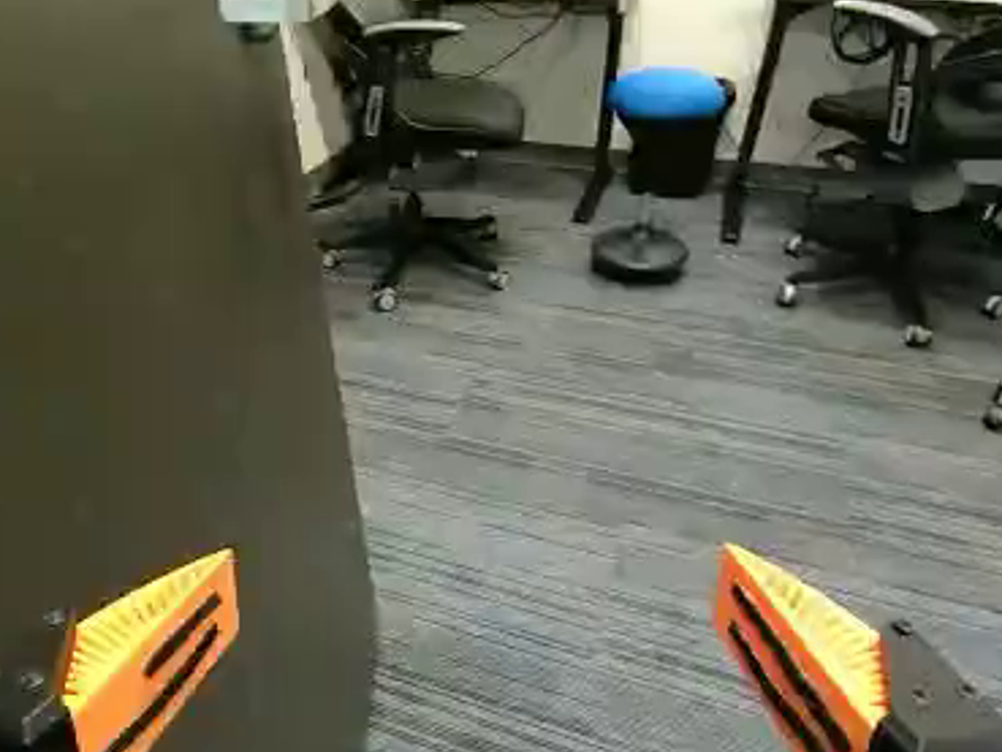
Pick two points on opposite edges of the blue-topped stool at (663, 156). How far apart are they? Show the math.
True size ~ 61.5 cm
Edges: (650, 284), (673, 68)
Apparent size = sqrt((673 - 650)**2 + (284 - 68)**2) = 217 px
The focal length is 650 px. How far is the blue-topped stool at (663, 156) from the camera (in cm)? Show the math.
Depth = focal length * true size / apparent size = 650 * 61.5 / 217 = 184.2 cm
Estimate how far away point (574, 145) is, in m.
2.923
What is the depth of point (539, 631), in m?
1.175
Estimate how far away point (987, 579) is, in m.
1.224
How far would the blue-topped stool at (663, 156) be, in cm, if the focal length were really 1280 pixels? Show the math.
Depth = focal length * true size / apparent size = 1280 * 61.5 / 217 = 362.8 cm
